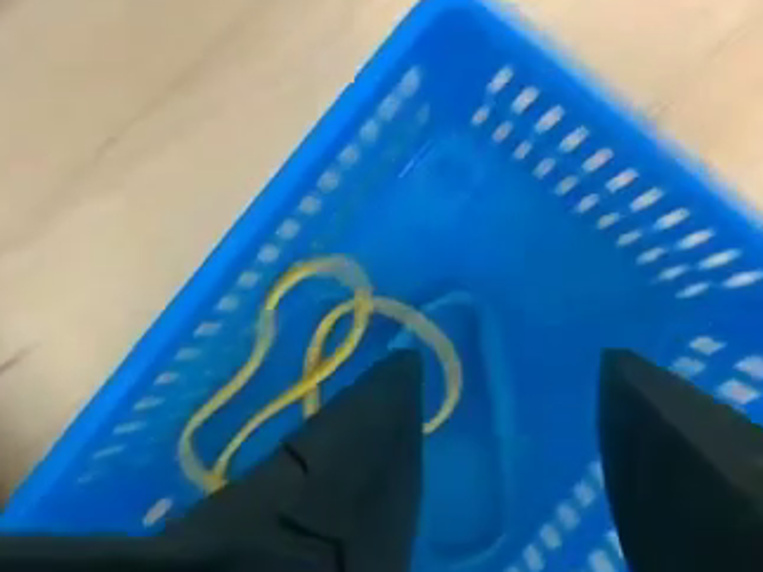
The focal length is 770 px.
Operator: how far till the fingertips are even with the blue basket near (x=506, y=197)
Reply in plain English.
Robot: Measured along the approach axis, the fingertips are short of the blue basket by 0.103 m.
